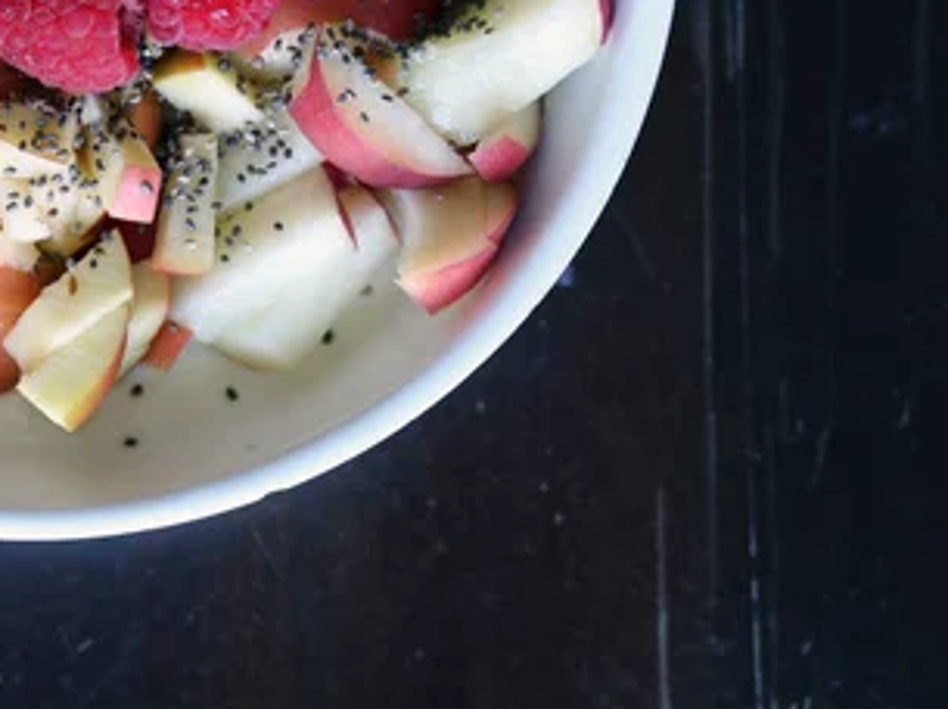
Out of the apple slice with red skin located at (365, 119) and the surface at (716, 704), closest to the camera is the apple slice with red skin located at (365, 119).
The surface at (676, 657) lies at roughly 0.380 m from the camera.
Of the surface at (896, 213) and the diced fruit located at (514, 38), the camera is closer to the diced fruit located at (514, 38).
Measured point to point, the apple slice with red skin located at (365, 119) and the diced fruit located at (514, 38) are 0.020 m apart.
